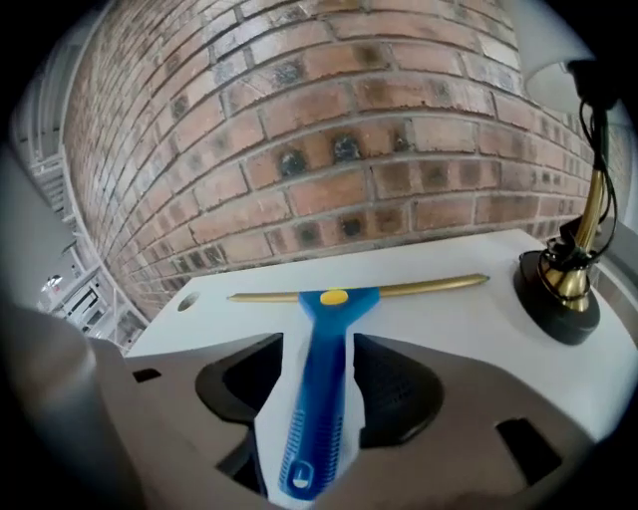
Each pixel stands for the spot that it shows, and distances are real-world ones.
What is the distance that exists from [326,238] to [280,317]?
0.504ft

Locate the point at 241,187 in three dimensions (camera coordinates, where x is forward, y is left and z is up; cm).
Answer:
(23.0, 13.8, 11.7)

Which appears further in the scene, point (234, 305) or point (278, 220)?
point (278, 220)

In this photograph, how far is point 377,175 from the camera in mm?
200

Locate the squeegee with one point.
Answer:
(335,299)

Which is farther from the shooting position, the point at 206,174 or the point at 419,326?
the point at 206,174

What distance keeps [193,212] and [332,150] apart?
1.013 feet

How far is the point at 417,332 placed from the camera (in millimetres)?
125

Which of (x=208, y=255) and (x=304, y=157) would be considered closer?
(x=304, y=157)

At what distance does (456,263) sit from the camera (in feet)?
0.568

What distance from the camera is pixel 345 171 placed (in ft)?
0.667

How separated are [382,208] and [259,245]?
0.239 m

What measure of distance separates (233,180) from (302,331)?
25.9 centimetres

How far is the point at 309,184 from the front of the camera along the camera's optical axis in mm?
220

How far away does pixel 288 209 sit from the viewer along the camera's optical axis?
24.6 cm

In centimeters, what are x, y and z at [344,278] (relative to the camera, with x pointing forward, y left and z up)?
(20.6, -3.2, -3.2)

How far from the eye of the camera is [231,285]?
0.252 metres

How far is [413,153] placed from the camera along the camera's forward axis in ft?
0.571
